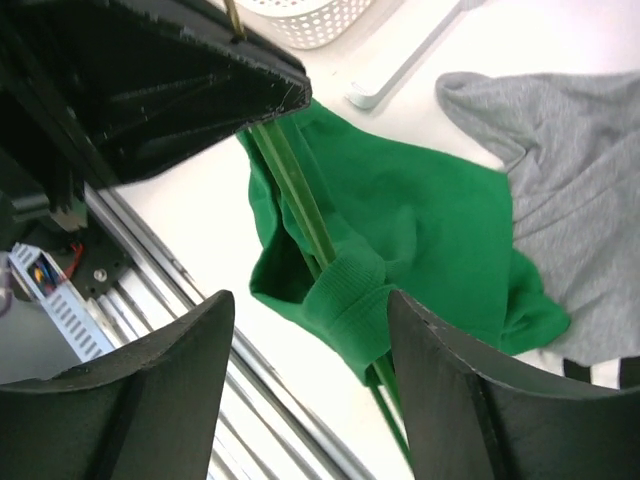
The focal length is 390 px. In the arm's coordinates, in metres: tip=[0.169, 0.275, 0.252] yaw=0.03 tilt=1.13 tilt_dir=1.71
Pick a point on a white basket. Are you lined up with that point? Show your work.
White basket: at (303, 24)
Going straight down, the gripper lands at: (320, 301)
Error right in the picture ≈ -0.052 m
Error up in the picture ≈ 0.293 m
Picture right, in the arm's axes = (cos(yaw), sin(yaw)) = (cos(0.03), sin(0.03)) = (1.000, 0.030)
Picture up, in the arm's axes = (-sin(yaw), cos(yaw)) = (-0.030, 1.000)
Move = error right × picture right + error up × picture up = -0.052 × (1.000, 0.030) + 0.293 × (-0.030, 1.000) = (-0.061, 0.291) m
Target = tip + move = (0.169, 0.275) + (-0.061, 0.291) = (0.108, 0.566) m
Distance to move = √((-0.061)² + 0.291²) = 0.297 m
Lined up (within 0.02 m)? 0.297 ≥ 0.02, so no
